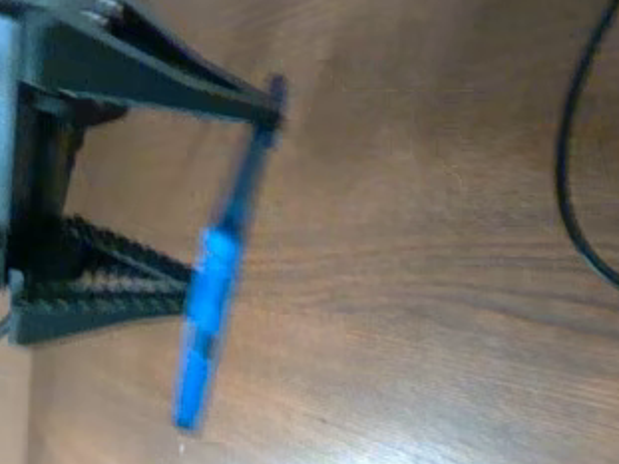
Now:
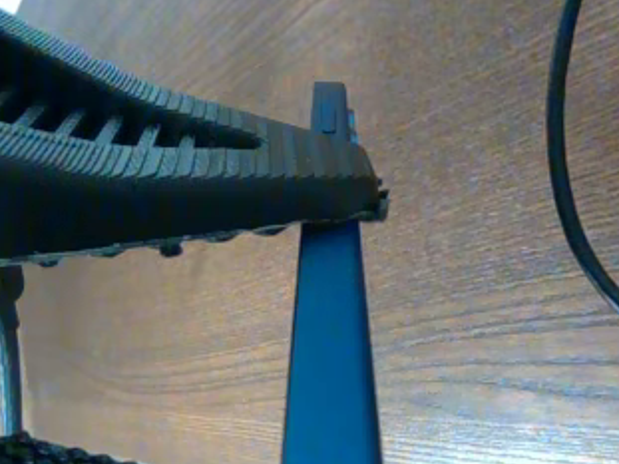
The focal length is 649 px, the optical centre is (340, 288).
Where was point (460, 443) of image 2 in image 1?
[440, 346]
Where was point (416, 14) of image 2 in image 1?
[483, 2]
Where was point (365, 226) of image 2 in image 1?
[400, 164]
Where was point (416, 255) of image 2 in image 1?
[438, 195]
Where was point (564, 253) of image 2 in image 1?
[552, 211]
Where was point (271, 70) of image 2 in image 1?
[349, 18]
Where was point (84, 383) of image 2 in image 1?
hidden
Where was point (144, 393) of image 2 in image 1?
hidden
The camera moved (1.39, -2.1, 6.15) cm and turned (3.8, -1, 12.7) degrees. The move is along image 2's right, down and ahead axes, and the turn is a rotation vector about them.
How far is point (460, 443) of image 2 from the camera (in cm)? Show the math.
Same point in image 1: (440, 346)
Lens distortion: small
Corrected for the turn = (440, 346) rotated by (-3.8, 1, -12.7) degrees = (467, 365)
Parallax in y = 365 - 443 = -78 px
Pixels from centre = 365 - 288 = 77 px
Depth = (focal length · move down - pixels from centre · move ahead) / parallax = (649 · (-2.1) - 77 · 6.15) / (-78) = (-1362.9 - 473.55) / (-78) = -1836.45 / (-78) = 23.5 cm
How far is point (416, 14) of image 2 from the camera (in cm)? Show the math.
Same point in image 1: (483, 2)
Lens distortion: small
Corrected for the turn = (483, 2) rotated by (-3.8, 1, -12.7) degrees = (431, 26)
Parallax in x = 431 - 416 = 15 px
Pixels from centre = 431 - 340 = 91 px
Depth = (focal length · move right - pixels from centre · move ahead) / parallax = (649 · 1.39 - 91 · 6.15) / 15 = (902.11 - 559.65) / 15 = 342.46 / 15 = 22.8 cm
